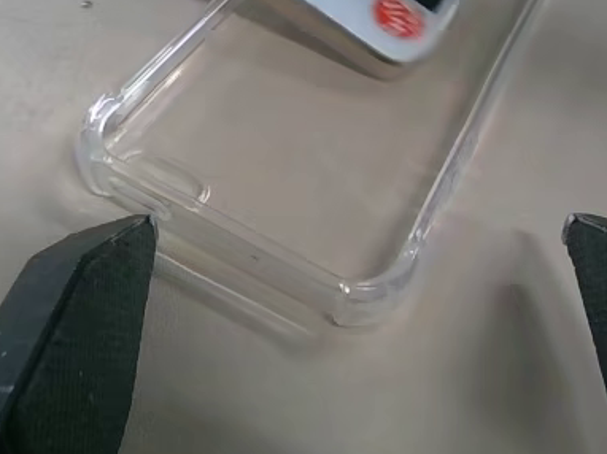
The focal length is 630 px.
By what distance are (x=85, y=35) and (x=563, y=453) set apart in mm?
116

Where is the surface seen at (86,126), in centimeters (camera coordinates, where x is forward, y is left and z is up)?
(11.5, 4.0, 1.9)

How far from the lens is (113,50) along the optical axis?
0.409 feet

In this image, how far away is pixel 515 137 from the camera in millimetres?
127

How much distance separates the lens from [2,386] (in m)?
0.058

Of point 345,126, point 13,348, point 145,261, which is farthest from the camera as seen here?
point 345,126

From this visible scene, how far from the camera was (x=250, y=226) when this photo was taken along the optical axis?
110 millimetres

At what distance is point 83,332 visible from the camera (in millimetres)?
71

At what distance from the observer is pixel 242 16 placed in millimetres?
132

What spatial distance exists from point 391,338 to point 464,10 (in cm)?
8.1

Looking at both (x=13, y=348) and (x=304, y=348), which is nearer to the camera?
(x=13, y=348)

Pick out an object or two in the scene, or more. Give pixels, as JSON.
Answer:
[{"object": "clear plastic phone case", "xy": [293, 167]}]

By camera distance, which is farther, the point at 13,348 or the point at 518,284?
the point at 518,284

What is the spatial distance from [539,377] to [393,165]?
0.151 ft

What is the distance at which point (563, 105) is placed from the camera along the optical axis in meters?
0.132

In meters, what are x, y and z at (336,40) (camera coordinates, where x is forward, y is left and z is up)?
(0.126, -0.007, 0.038)

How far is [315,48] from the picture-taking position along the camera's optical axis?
0.433 feet

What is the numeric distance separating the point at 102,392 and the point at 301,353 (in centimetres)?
3.6
